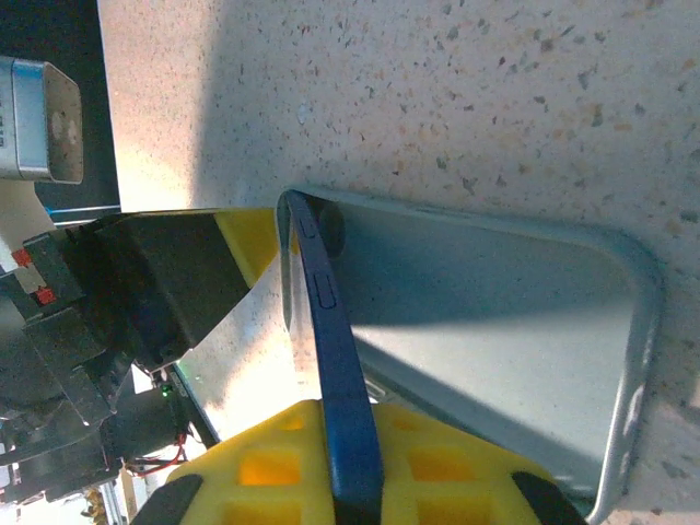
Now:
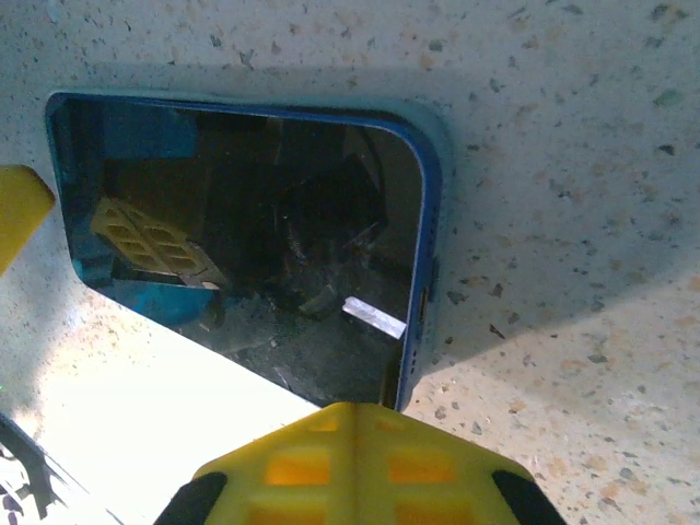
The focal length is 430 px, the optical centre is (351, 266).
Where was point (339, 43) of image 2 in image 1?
[571, 191]
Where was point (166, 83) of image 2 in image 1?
[388, 188]
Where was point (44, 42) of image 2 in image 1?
[290, 136]
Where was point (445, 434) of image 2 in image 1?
on the gripper
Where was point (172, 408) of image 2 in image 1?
hidden
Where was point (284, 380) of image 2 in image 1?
hidden
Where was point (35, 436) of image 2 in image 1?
[218, 430]
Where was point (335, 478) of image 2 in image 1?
on the gripper
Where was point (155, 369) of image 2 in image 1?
hidden
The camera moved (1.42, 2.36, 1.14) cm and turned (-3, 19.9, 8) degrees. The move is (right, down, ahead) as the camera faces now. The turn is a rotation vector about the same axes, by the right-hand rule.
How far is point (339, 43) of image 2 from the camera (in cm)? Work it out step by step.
Match in image 1: (571, 191)
Lens distortion: small
Corrected for the turn = (571, 191) rotated by (3, -19.9, -8) degrees = (395, 159)
Parallax in y = 159 - 43 = 116 px
Pixels from centre = 159 - 266 = -107 px
Depth = (focal length * move down - pixels from centre * move ahead) / parallax = (430 * 2.36 - (-107) * 1.14) / 116 = (1014.8 - (-121.98)) / 116 = 1136.78 / 116 = 9.8 cm
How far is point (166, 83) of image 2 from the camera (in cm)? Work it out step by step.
Match in image 1: (388, 188)
Lens distortion: small
Corrected for the turn = (388, 188) rotated by (3, -19.9, -8) degrees = (222, 167)
Parallax in y = 167 - 83 = 84 px
Pixels from centre = 167 - 266 = -99 px
Depth = (focal length * move down - pixels from centre * move ahead) / parallax = (430 * 2.36 - (-99) * 1.14) / 84 = (1014.8 - (-112.86)) / 84 = 1127.66 / 84 = 13.4 cm
